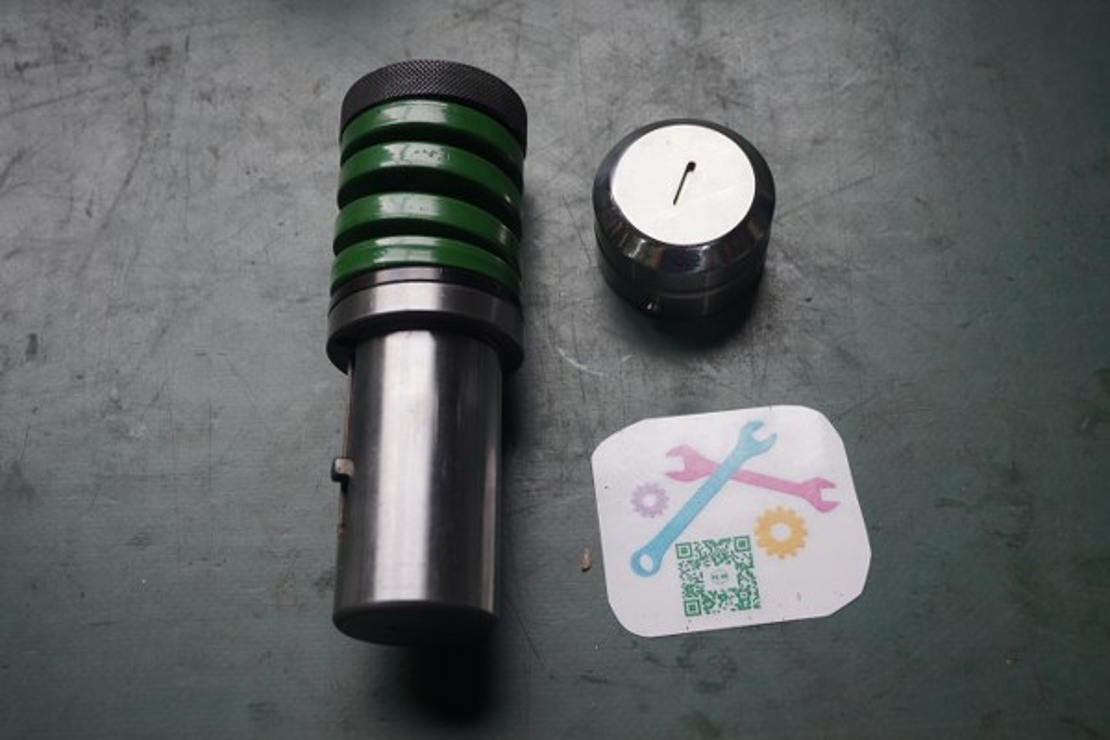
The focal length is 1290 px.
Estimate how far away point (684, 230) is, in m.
0.355
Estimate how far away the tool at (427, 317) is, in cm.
34.8
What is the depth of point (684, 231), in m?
0.355
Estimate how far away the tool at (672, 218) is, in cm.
37.2
